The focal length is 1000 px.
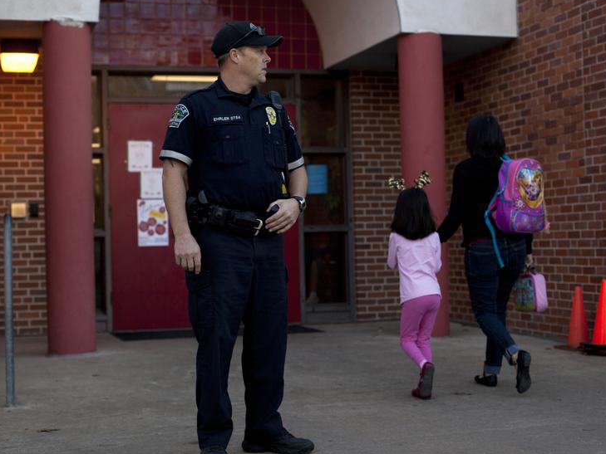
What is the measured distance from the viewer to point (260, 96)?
4.94 meters

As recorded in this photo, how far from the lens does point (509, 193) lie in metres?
6.41

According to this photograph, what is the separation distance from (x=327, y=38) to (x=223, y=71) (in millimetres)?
6775

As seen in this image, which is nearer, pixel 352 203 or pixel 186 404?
pixel 186 404

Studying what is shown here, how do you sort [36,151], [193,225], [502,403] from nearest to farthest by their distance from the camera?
[193,225], [502,403], [36,151]

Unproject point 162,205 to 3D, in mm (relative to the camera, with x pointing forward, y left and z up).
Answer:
(11124, 1562, 240)

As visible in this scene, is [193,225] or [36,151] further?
[36,151]

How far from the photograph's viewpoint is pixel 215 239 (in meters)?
4.68

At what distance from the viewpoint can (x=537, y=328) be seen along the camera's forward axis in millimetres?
9714

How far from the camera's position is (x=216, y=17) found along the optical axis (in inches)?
449

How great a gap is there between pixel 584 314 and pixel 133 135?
5162 millimetres

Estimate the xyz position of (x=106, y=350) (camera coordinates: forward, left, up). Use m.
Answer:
(9.27, 1.82, -1.15)

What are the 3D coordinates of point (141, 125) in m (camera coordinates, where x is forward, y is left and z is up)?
(10.98, 1.77, 1.11)

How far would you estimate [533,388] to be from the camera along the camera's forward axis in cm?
670

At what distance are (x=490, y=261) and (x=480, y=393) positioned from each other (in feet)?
2.86

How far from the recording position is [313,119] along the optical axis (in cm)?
1173

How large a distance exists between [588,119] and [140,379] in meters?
4.55

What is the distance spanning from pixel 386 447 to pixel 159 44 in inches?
285

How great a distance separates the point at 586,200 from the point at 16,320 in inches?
240

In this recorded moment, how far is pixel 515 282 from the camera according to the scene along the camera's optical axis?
22.3 feet

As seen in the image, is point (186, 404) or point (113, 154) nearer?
point (186, 404)

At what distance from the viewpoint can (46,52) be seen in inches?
358

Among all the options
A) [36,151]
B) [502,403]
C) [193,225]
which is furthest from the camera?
[36,151]
